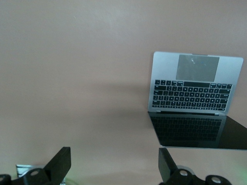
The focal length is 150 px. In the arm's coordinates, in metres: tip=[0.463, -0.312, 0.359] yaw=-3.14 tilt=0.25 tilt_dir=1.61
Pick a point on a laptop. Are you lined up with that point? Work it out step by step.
Laptop: pixel (193, 92)
Where the gripper would land: (120, 77)
Gap right in the image ≈ 0.255 m
Gap up in the image ≈ -0.061 m
Image right, in the arm's axes = (cos(yaw), sin(yaw)) = (cos(-3.14), sin(-3.14)) = (-1.000, -0.002)
Image up, in the arm's axes = (-sin(yaw), cos(yaw)) = (0.002, -1.000)
Move = gap right × image right + gap up × image up = 0.255 × (-1.000, -0.002) + (-0.061) × (0.002, -1.000) = (-0.255, 0.060) m
New position = tip + move = (0.463, -0.312) + (-0.255, 0.060) = (0.208, -0.252) m
Length of the move = √((-0.255)² + 0.060²) = 0.262 m
Lined up (within 0.02 m)? 0.262 ≥ 0.02, so no
